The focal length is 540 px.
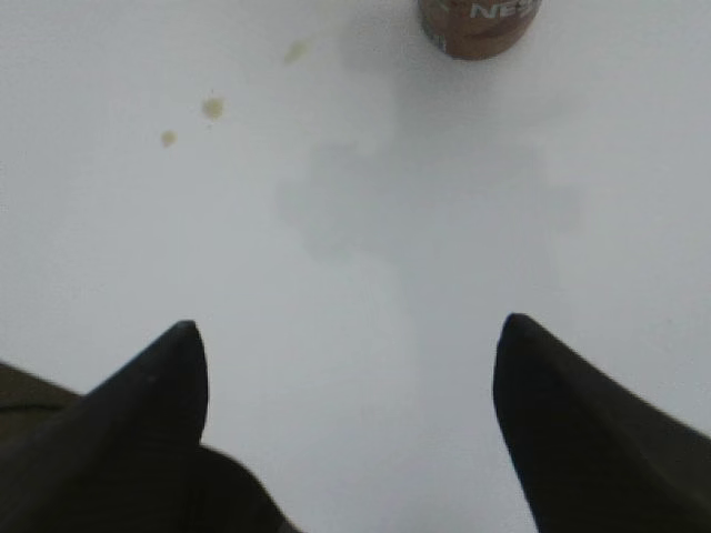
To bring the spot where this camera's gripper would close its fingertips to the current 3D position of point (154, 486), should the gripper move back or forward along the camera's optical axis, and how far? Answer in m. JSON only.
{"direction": "back", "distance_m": 0.027}

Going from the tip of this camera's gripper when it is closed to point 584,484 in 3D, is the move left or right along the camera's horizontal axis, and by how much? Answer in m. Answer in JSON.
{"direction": "right", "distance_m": 0.035}

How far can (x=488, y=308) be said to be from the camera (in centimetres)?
27.1

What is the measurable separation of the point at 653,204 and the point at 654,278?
3.5 centimetres

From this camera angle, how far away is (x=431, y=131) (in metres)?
0.27

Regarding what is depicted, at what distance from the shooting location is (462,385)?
0.27 metres

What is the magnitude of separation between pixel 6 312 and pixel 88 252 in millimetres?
59

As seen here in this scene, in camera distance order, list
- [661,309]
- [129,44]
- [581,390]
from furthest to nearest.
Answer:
1. [129,44]
2. [661,309]
3. [581,390]

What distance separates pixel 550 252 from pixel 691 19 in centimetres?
12.7

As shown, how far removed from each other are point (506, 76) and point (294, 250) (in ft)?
0.45

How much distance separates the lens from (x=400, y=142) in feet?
0.91

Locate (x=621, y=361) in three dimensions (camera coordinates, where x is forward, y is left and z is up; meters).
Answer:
(0.264, -0.127, -0.055)

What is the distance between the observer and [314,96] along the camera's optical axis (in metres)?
0.28

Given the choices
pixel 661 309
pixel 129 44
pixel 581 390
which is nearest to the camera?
pixel 581 390

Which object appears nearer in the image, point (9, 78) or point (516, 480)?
point (516, 480)

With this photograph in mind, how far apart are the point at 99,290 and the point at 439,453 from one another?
0.20 meters

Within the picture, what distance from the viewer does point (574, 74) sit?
0.27m

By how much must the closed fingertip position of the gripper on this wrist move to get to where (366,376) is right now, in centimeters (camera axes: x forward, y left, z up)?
(15.8, -0.5, -4.2)

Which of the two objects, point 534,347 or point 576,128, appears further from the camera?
point 576,128

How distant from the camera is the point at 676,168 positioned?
26.0 centimetres

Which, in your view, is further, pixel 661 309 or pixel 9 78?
pixel 9 78

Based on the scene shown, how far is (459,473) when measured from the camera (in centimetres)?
27.5

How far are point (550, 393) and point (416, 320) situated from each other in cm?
18.4

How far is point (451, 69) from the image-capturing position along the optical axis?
0.27 metres

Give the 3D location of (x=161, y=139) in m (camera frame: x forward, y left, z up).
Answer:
(0.292, 0.104, 0.057)

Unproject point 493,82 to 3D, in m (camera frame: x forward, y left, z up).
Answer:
(0.270, -0.067, 0.081)

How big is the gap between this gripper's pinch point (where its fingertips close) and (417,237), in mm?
160
